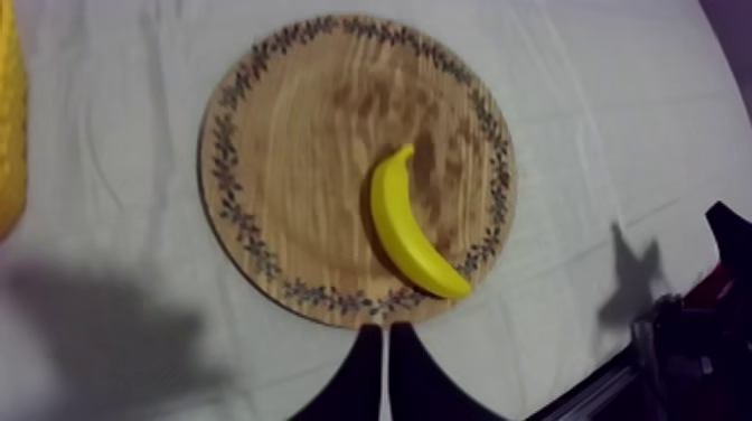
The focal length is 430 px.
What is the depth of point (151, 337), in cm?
33.1
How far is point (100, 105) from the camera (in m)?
0.335
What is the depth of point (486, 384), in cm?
43.6
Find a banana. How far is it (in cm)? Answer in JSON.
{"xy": [411, 230], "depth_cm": 40.0}
